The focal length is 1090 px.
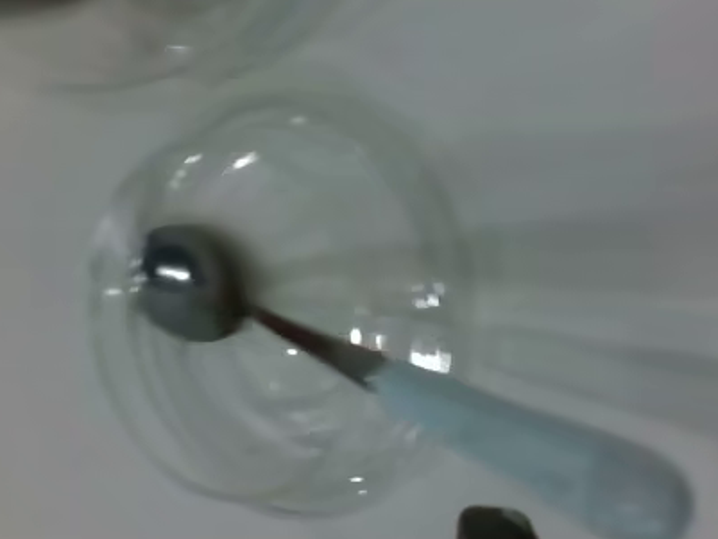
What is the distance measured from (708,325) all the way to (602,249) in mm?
22

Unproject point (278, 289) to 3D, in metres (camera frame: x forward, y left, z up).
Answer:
(0.236, 0.018, -0.004)

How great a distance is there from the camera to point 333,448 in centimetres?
23.2

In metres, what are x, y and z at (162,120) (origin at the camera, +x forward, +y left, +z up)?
(0.252, 0.046, 0.035)

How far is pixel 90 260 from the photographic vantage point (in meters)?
0.271

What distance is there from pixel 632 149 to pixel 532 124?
19 mm

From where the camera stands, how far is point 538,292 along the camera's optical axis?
0.201 m

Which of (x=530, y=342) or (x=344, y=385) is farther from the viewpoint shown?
(x=344, y=385)

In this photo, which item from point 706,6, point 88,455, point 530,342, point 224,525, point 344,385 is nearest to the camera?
point 706,6

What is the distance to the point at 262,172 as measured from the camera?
0.236 metres

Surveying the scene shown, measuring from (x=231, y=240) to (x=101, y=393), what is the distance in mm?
62

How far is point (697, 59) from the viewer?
18.1cm

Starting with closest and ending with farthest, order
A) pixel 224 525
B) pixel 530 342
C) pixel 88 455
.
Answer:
pixel 530 342
pixel 224 525
pixel 88 455

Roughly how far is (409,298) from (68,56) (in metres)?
0.113

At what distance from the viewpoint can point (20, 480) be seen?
0.975 feet

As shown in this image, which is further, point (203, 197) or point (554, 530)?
point (203, 197)

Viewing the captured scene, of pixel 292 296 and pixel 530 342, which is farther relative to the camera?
pixel 292 296

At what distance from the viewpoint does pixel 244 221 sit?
24.0 centimetres

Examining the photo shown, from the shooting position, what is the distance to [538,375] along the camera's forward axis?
0.202 metres

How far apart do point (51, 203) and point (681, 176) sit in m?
0.163

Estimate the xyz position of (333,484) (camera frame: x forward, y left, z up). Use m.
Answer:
(0.233, 0.005, -0.046)

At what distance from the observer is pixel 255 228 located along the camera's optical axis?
9.38 inches

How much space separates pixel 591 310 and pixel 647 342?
0.011 meters
